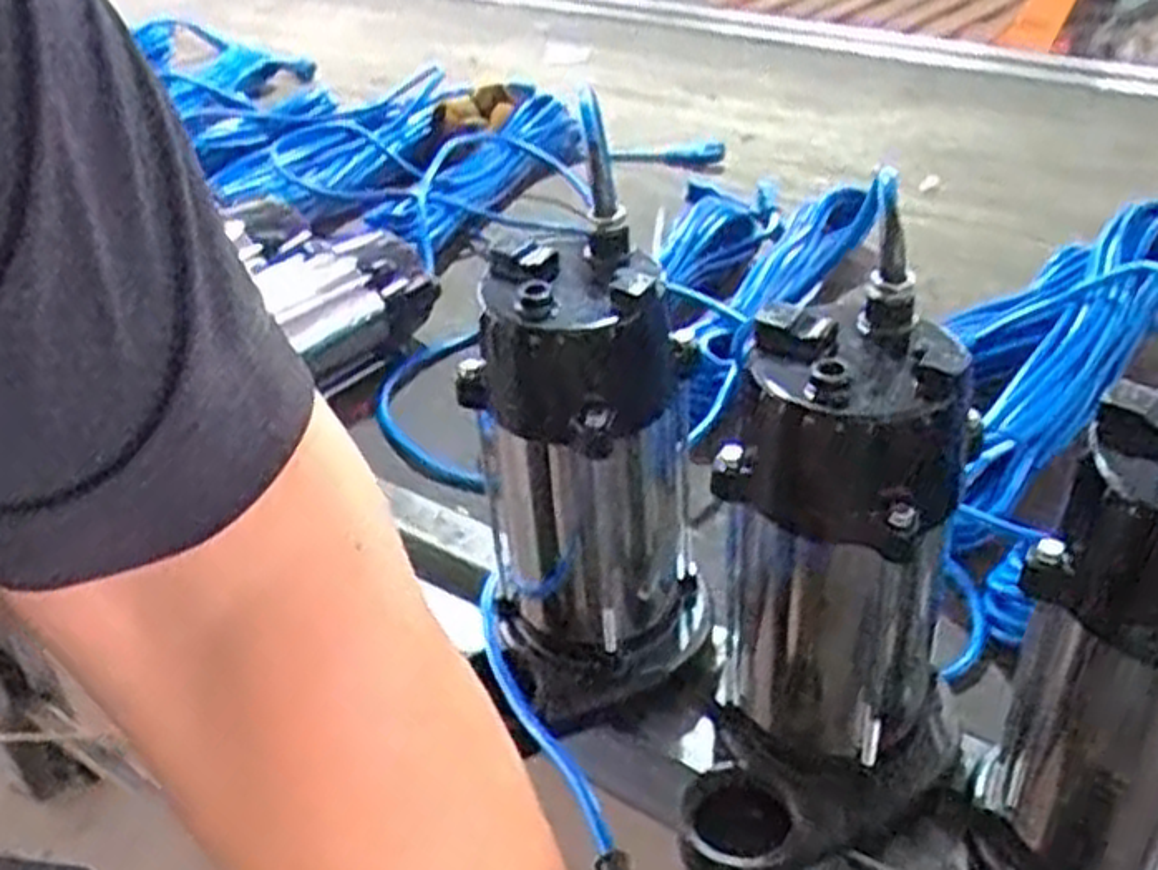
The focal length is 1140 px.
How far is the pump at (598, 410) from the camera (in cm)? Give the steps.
Edges: (585, 89), (687, 662)
Actual size ≈ 29.2 cm
Size in pixels = √((687 − 585)² + (662 − 89)²) = 582 px
Distance from the camera = focal length × actual size / size in pixels = 1140 × 29.2 / 582 = 57.2 cm
